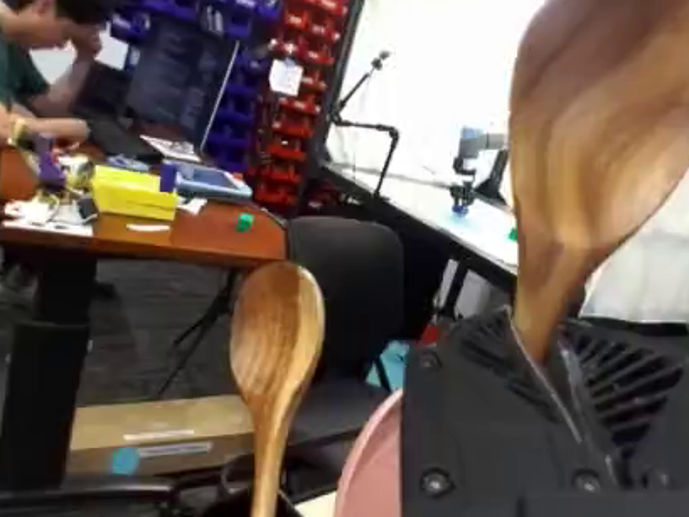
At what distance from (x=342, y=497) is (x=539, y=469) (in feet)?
0.85

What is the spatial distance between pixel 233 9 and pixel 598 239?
139.87 inches

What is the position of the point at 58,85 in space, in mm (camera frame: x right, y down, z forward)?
(-922, -561, 2078)

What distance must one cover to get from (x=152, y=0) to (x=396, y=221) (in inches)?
79.17

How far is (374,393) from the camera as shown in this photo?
1.63m

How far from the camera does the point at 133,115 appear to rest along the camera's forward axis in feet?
7.76

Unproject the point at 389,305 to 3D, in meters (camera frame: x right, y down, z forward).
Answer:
(0.122, 0.125, 1.622)

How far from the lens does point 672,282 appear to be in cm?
171.8

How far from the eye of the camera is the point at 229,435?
1833mm

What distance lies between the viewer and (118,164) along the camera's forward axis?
1.70m

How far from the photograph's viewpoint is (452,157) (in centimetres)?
245.0

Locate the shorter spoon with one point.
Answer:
(273,376)

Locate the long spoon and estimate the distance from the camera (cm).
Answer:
(607, 123), 17.6 cm

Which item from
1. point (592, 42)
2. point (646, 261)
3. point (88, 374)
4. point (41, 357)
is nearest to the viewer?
point (592, 42)

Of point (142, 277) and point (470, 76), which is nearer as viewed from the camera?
point (470, 76)

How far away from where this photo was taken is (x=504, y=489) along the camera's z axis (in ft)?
0.39

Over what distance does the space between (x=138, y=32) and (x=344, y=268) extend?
7.770 feet

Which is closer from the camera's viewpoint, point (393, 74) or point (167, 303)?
point (393, 74)

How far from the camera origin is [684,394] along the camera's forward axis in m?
0.14
